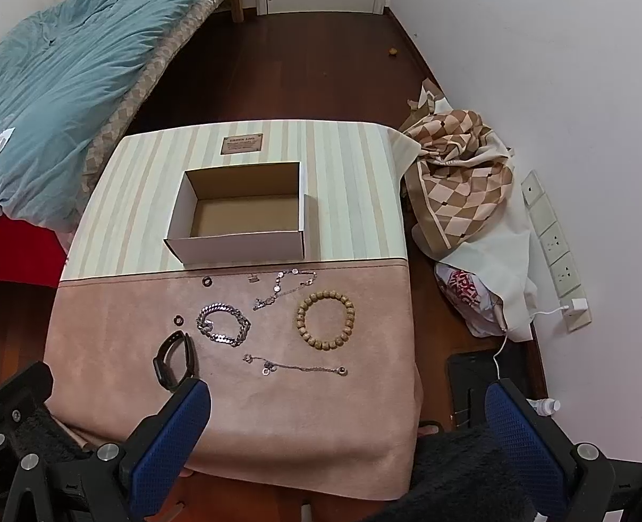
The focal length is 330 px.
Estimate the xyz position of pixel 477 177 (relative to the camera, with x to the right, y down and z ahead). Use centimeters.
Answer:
(42.4, -23.7, 81.0)

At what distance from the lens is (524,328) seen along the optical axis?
2.235 ft

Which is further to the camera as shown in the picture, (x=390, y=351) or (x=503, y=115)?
(x=503, y=115)

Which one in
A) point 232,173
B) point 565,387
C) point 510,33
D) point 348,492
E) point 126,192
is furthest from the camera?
point 510,33

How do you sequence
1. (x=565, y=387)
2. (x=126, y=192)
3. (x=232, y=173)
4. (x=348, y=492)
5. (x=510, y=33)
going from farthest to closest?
(x=510, y=33), (x=565, y=387), (x=126, y=192), (x=232, y=173), (x=348, y=492)

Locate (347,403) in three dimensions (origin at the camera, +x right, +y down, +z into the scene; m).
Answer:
(0.029, 0.168, 0.363)

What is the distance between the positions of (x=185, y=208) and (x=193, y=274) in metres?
0.10

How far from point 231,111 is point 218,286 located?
1160 millimetres

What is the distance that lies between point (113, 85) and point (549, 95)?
42.66 inches

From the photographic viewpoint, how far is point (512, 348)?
2.601ft

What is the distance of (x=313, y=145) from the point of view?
562mm

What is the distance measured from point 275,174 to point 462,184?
1.972ft

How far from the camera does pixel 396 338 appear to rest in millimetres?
401

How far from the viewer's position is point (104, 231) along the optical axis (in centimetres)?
48.0

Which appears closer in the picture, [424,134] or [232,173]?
[232,173]

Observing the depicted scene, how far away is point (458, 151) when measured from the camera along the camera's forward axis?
0.82 m

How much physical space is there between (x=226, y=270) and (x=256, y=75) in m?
1.42

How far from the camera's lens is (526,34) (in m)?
0.63

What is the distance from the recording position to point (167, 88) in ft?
4.75

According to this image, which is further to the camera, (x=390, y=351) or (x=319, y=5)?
(x=319, y=5)

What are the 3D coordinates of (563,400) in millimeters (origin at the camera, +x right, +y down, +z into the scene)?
(611, 346, 608)

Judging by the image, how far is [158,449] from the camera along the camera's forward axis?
69mm

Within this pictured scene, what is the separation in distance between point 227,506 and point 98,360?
21.21 inches
